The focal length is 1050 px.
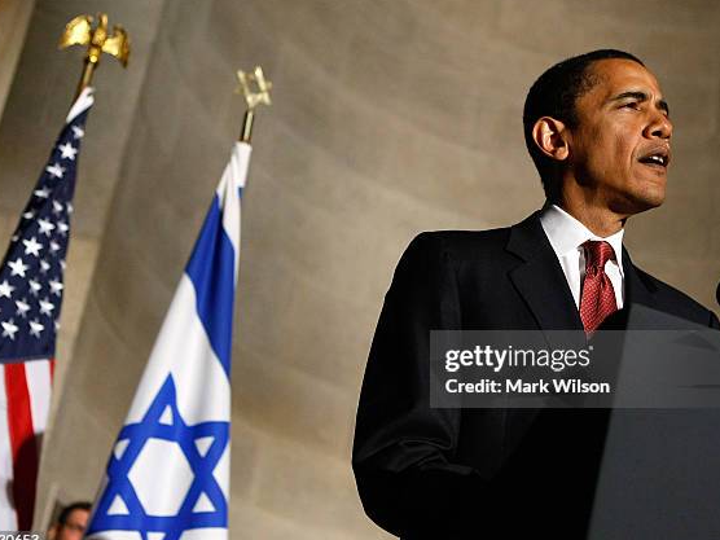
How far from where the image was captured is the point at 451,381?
4.43ft

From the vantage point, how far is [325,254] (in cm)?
653

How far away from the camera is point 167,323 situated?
14.2 feet

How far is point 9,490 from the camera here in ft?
12.7

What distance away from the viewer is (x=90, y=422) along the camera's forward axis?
554 centimetres

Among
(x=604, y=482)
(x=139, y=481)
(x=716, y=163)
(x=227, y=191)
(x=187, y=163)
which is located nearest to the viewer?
(x=604, y=482)

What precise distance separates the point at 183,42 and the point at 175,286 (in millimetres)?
1413

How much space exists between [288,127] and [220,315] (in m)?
2.33

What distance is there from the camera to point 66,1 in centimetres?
568

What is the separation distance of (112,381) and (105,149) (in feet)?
4.05

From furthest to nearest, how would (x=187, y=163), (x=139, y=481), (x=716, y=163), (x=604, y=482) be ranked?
(x=716, y=163) → (x=187, y=163) → (x=139, y=481) → (x=604, y=482)

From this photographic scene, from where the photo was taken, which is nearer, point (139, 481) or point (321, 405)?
point (139, 481)

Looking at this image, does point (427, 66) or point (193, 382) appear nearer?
point (193, 382)

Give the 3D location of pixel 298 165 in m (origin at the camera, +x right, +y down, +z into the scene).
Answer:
(-0.38, -0.64, 6.47)

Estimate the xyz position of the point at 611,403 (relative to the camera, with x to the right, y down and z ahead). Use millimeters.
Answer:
(230, 122, 962)

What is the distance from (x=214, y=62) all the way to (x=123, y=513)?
3188 millimetres

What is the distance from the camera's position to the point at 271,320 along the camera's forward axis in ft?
20.7

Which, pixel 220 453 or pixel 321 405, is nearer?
pixel 220 453

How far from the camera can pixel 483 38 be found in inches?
283

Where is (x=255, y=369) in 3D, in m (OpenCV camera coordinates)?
(-0.61, 0.58, 6.16)

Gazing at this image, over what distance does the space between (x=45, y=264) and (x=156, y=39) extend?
2.00 m

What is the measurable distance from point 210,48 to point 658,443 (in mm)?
5546

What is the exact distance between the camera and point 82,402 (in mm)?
5542
